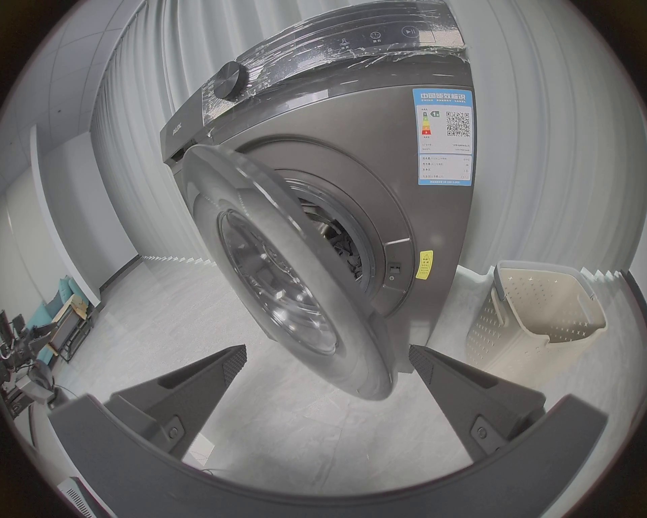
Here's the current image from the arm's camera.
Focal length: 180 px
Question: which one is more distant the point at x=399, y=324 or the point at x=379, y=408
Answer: The point at x=379, y=408.

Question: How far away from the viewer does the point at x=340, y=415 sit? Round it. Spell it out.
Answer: Seventeen inches.

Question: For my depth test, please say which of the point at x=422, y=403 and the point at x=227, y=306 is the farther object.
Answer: The point at x=227, y=306.

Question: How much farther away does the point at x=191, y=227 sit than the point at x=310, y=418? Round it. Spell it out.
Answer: Thirty-four inches.

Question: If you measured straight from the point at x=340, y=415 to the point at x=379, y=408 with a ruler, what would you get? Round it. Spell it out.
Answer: Five inches.

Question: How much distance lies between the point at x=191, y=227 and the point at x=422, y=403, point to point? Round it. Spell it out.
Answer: Seventy-four inches.

